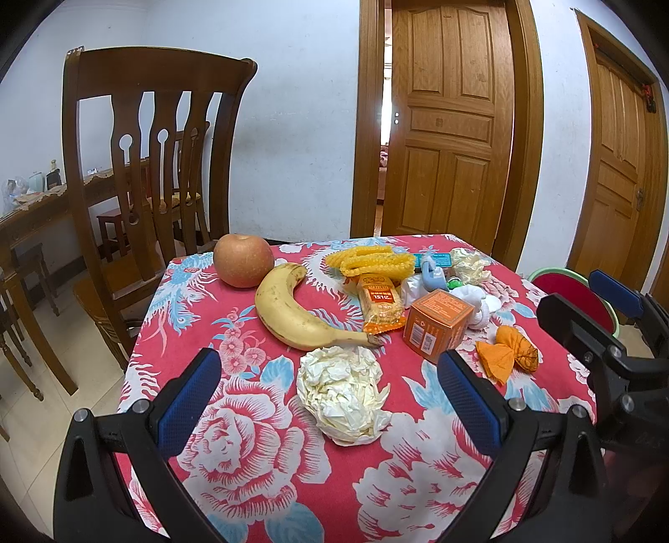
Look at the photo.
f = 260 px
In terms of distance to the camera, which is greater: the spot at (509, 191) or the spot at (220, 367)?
The spot at (509, 191)

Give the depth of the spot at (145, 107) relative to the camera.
About 133 centimeters

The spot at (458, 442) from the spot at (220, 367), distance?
About 17 centimeters

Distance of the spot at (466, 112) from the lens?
About 114 centimeters

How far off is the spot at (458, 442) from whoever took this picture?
About 14 centimeters

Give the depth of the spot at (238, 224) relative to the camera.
About 164 centimeters

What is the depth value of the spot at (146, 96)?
About 128 centimeters

